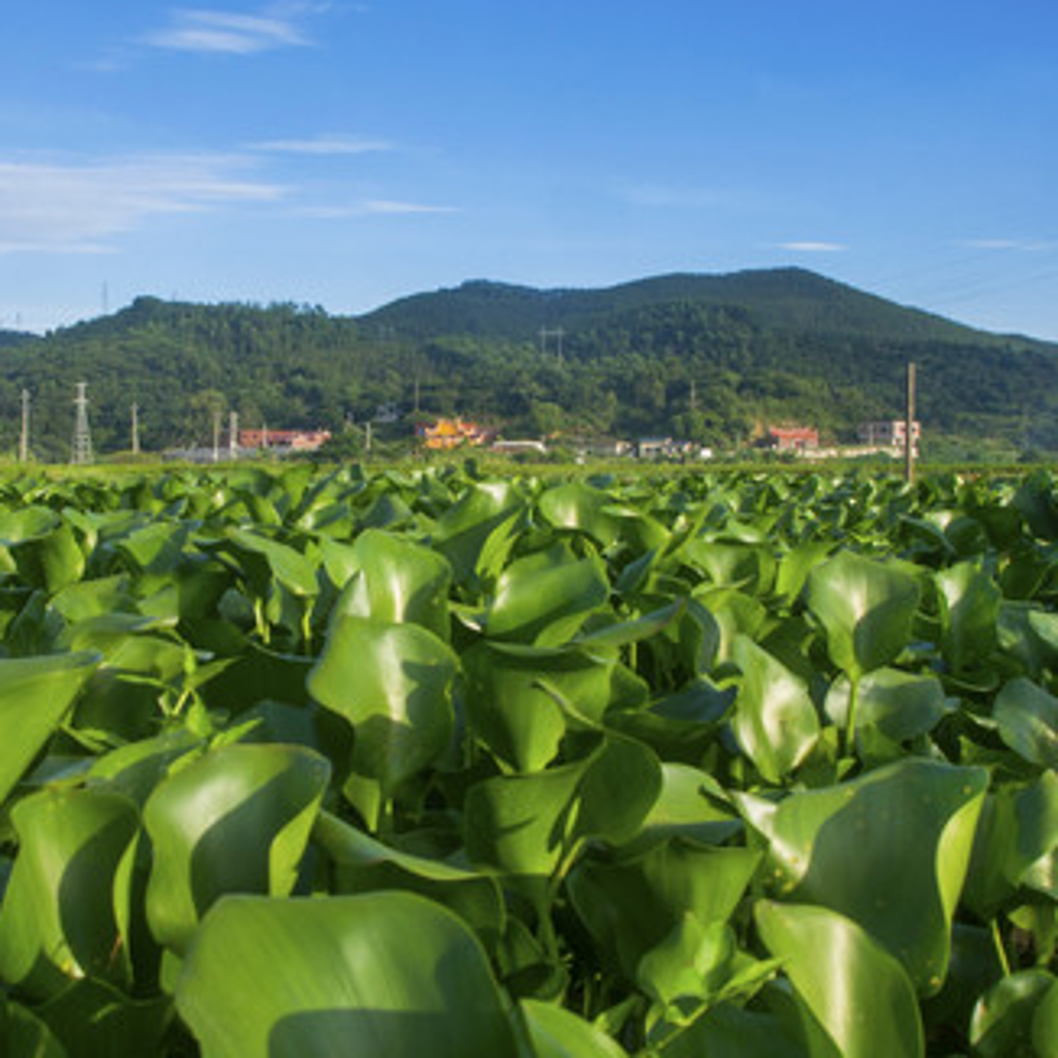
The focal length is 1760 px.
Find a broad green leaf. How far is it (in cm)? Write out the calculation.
Pixel: (881, 855)
Opposite edges: (741, 796), (959, 887)
Size in the image = √((959 − 741)² + (887 − 796)²) = 236 px
Actual size ≈ 11.7 cm
Distance from the camera = focal length × actual size / size in the image = 1760 × 11.7 / 236 = 87.3 cm
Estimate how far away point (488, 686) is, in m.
1.067
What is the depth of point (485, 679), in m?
1.067
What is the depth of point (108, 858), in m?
0.857
